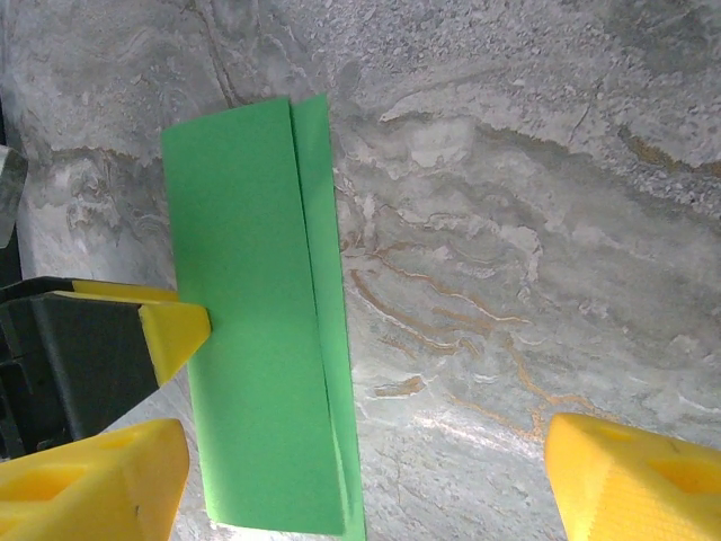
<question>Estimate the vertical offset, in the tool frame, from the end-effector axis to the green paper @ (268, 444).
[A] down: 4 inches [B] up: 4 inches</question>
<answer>A</answer>
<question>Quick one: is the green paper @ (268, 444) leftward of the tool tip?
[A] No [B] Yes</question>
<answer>B</answer>
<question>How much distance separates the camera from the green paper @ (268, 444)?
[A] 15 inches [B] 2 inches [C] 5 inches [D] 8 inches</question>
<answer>D</answer>
